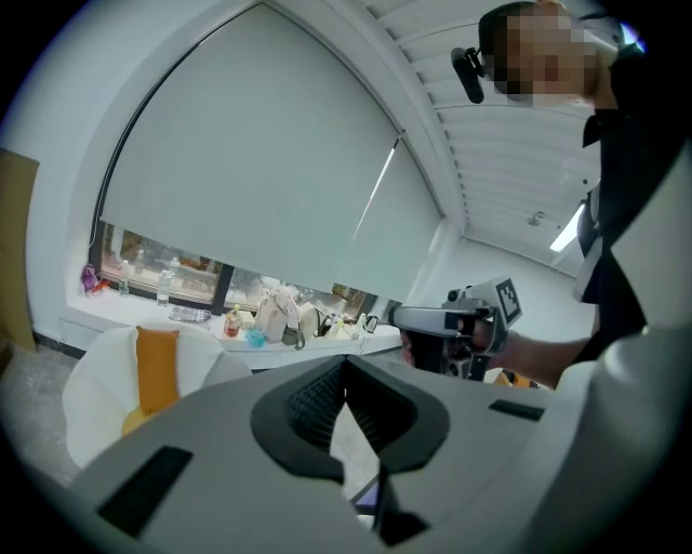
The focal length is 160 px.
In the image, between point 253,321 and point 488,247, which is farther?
point 488,247

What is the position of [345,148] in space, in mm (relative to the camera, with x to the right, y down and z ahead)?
(-6, -993, 1083)

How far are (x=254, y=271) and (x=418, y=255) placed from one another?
7.398 feet

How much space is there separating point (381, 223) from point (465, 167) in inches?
59.41

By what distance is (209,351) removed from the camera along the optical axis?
0.632 meters

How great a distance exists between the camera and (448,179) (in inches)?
69.50

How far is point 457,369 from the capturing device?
158mm

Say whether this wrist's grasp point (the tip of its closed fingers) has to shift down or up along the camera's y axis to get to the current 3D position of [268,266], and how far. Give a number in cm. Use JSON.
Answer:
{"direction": "up", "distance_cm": 11.6}

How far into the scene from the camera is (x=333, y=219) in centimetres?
124.9

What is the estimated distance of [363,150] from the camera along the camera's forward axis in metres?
1.182

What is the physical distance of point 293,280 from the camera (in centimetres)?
120.0

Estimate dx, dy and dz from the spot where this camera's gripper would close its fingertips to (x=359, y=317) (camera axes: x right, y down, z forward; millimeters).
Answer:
(168, 499, 2005)

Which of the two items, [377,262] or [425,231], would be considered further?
[425,231]

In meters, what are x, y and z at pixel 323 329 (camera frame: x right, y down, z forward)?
(-0.195, 0.469, 1.380)

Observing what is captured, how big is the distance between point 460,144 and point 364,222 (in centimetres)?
154.6

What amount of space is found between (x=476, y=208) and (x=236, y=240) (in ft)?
11.141

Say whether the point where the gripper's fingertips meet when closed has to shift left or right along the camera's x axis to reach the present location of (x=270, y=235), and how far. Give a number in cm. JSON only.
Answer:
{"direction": "left", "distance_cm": 50.1}

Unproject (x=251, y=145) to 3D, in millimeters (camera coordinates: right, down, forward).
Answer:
(-559, -771, 728)

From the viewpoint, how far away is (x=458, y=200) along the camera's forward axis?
214.6cm

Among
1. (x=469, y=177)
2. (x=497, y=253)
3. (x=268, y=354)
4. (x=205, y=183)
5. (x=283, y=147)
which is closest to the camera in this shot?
(x=205, y=183)

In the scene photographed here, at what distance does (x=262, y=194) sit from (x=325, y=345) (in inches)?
51.28

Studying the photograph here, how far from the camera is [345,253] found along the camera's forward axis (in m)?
1.436

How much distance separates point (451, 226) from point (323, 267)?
2.532m

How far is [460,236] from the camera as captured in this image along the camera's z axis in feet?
10.255

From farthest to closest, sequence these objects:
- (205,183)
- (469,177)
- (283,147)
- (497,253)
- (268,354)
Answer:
(497,253)
(469,177)
(268,354)
(283,147)
(205,183)

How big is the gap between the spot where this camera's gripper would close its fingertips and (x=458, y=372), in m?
0.149
